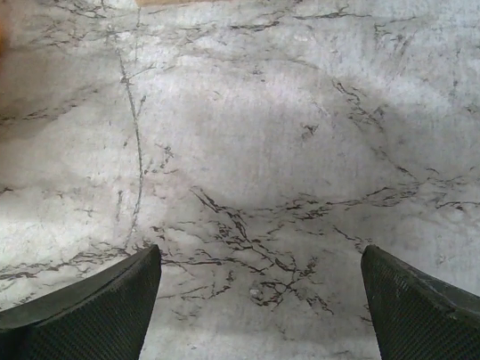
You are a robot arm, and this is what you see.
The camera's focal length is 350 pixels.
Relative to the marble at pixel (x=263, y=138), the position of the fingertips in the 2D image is lower.
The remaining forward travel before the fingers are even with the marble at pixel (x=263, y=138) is 7.9 centimetres.
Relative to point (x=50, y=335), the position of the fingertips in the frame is higher.
